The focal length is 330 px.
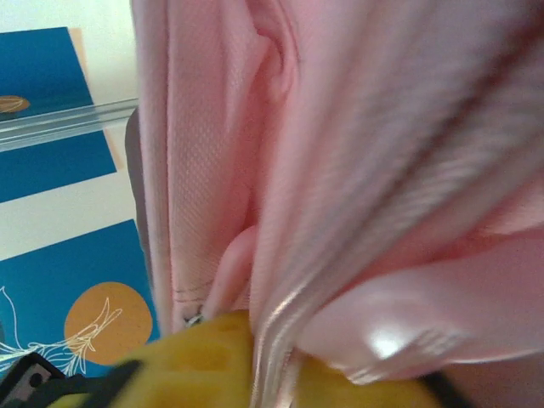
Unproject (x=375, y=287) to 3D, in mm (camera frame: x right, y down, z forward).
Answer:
(21, 17, 66)

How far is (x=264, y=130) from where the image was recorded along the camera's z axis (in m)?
0.089

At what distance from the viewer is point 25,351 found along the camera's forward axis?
2.027 ft

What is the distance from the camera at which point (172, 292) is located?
97 millimetres

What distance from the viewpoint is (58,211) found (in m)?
0.672

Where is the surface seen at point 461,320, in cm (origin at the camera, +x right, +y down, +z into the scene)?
(3.6, 2.2, 6.2)

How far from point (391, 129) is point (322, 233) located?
0.026 meters

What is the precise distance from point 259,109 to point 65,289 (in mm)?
724

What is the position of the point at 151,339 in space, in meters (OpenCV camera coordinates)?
(-0.246, 0.286, 0.692)

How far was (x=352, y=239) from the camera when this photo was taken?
70 mm

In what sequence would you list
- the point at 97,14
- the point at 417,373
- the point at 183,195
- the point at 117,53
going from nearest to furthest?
the point at 417,373
the point at 183,195
the point at 97,14
the point at 117,53

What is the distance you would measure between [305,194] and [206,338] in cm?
3.8

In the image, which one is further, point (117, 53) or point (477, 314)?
point (117, 53)

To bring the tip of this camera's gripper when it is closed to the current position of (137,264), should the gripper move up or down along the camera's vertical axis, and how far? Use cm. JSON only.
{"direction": "down", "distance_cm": 9.8}

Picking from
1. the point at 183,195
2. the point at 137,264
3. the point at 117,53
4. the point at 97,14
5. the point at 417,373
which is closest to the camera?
the point at 417,373

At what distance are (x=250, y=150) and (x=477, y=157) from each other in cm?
5.3

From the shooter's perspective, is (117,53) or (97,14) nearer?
(97,14)

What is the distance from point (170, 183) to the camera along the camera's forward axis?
0.083 meters

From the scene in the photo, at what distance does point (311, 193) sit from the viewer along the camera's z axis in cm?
7.3

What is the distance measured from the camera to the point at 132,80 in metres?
0.661

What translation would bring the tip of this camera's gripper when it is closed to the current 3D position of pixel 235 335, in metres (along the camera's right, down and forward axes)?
(-0.009, -0.005, -0.020)

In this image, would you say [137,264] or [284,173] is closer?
[284,173]

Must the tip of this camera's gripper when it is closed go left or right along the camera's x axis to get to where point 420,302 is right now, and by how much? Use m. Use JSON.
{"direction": "right", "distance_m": 0.027}

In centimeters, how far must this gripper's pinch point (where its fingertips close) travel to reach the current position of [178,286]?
2.9

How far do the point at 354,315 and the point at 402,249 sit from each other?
1.9 centimetres

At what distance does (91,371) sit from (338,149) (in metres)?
0.764

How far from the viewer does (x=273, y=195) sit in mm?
77
